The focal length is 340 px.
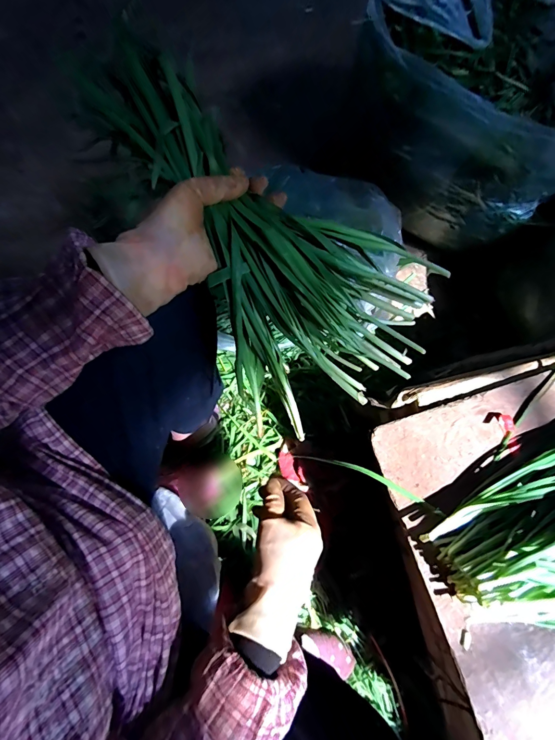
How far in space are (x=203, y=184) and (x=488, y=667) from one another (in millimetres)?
556

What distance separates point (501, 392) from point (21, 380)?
52.4 cm

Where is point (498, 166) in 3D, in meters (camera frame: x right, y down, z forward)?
(0.394, -0.362, 0.607)

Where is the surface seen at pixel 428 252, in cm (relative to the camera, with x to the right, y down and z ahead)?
(39.1, -30.2, 88.0)

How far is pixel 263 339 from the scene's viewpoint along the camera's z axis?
0.343 metres

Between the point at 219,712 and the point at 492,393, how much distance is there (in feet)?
1.428

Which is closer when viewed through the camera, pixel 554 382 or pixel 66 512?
pixel 66 512

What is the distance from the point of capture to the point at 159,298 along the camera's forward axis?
306mm

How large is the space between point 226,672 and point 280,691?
0.052 meters

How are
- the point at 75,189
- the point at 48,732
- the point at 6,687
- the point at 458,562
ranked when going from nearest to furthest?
the point at 6,687, the point at 48,732, the point at 458,562, the point at 75,189

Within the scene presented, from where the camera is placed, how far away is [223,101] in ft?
3.206

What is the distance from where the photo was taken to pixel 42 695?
8.02 inches

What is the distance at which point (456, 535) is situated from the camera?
0.383m

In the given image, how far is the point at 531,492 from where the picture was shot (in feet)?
1.190

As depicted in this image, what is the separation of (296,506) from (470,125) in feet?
2.242

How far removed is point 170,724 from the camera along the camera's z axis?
0.278 metres

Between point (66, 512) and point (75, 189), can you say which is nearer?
point (66, 512)

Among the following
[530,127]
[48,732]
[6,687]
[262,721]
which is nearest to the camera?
[6,687]

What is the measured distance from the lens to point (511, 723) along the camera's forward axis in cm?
34.1

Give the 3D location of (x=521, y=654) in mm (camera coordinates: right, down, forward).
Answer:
(256, 298, 358)

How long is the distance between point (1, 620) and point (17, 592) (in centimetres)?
2.3

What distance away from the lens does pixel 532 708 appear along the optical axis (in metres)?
0.342

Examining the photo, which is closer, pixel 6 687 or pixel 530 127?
pixel 6 687
